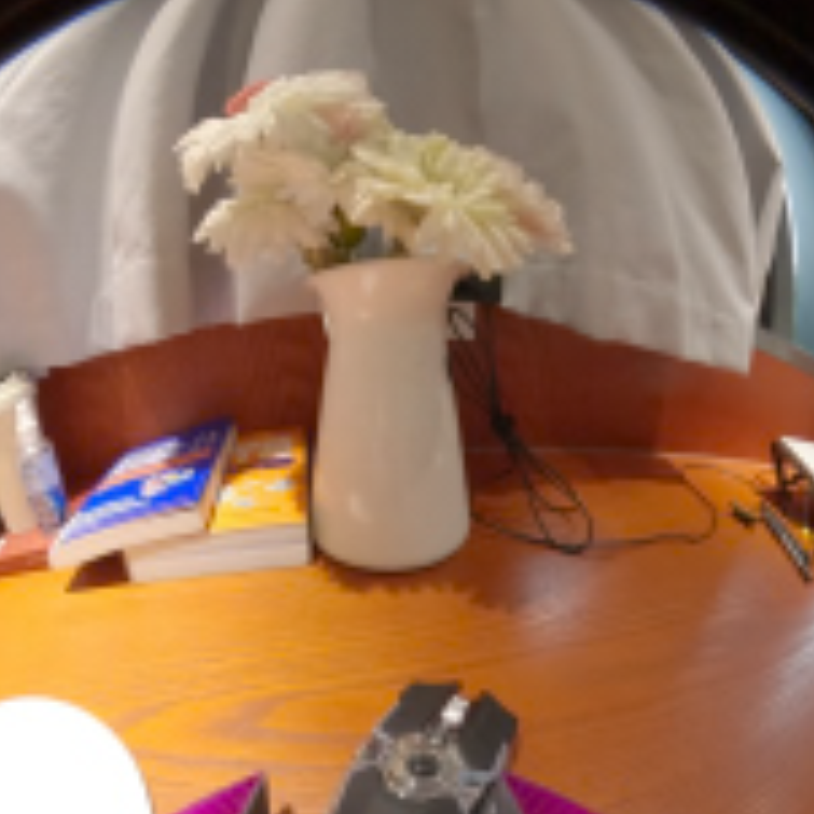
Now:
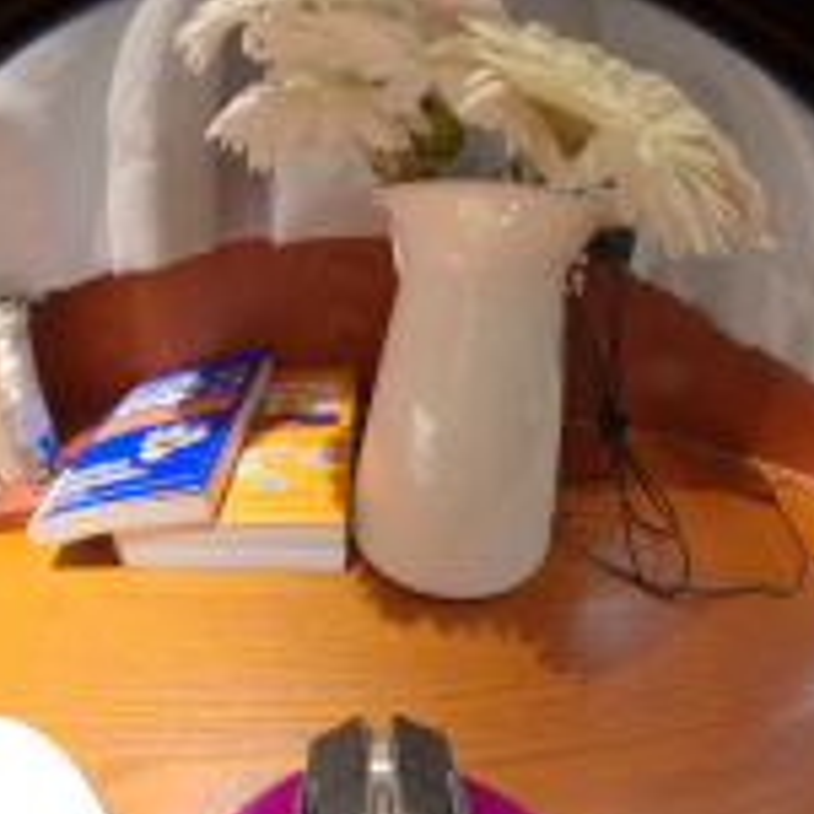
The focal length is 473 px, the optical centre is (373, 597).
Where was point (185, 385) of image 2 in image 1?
[169, 447]
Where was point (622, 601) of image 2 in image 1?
[538, 559]
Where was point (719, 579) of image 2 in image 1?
[627, 537]
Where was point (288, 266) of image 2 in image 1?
[245, 347]
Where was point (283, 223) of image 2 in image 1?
[243, 308]
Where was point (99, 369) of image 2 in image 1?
[91, 442]
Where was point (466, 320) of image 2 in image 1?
[375, 357]
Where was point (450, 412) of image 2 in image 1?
[373, 423]
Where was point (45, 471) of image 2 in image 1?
[56, 518]
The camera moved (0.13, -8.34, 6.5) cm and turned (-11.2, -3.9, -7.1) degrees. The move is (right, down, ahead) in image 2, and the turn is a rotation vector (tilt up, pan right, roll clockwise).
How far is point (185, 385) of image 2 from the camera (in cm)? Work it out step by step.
Match in image 1: (169, 447)
Lens distortion: too large to triangulate
Depth by eye ~ 35.1 cm
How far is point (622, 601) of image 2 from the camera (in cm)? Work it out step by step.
Match in image 1: (538, 559)
Lens distortion: too large to triangulate
Depth by eye ~ 27.6 cm
